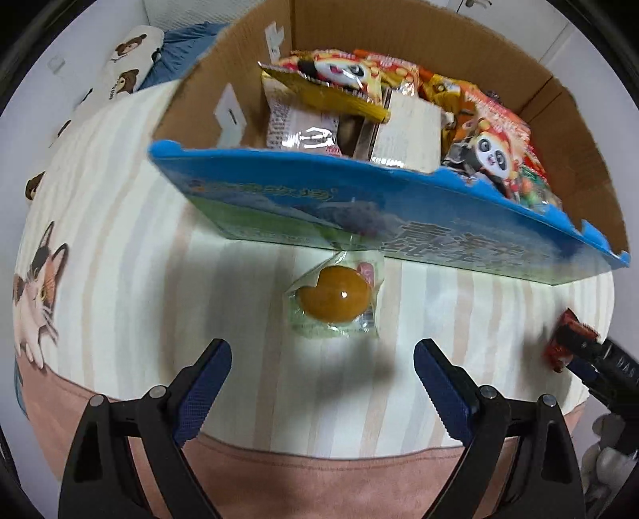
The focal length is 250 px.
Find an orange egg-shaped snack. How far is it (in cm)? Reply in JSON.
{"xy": [334, 300], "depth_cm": 15.0}
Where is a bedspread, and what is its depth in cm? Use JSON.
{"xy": [320, 471], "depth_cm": 13.9}
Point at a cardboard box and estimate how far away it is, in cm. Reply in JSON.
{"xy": [360, 200], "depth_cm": 8.7}
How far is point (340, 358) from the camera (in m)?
0.155
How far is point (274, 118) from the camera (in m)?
0.132
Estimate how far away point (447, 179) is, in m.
0.063
